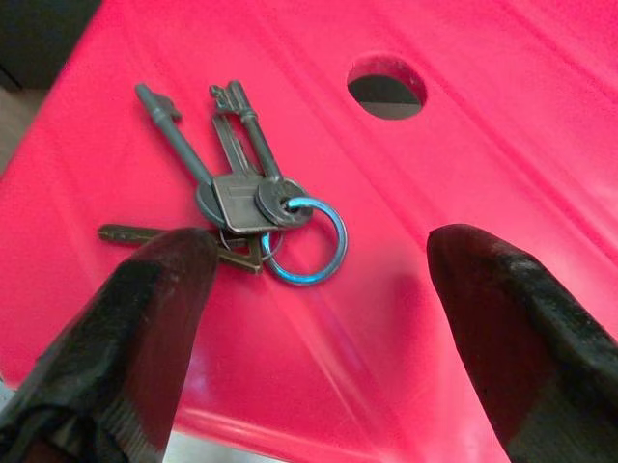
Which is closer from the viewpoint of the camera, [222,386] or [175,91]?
[222,386]

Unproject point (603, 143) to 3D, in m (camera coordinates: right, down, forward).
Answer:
(0.103, -0.029, 0.136)

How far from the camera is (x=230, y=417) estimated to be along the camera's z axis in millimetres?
99

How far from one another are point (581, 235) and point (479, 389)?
75 millimetres

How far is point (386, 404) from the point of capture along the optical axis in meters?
0.101

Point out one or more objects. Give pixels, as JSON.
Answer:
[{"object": "blue ring", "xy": [300, 240]}]

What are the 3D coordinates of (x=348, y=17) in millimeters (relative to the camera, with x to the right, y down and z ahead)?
(16, -87, 161)

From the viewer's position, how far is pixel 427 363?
105 millimetres

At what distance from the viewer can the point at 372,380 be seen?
0.103 meters

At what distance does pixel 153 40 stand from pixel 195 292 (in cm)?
11.8

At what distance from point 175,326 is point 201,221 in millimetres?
57

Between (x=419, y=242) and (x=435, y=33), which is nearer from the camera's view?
(x=419, y=242)

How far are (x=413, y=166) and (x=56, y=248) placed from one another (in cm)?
11.4

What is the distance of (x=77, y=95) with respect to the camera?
140 mm

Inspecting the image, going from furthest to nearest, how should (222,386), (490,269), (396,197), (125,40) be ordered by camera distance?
(125,40)
(396,197)
(222,386)
(490,269)

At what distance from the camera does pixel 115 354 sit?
0.181ft

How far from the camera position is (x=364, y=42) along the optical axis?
6.14 inches

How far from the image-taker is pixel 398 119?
150 millimetres
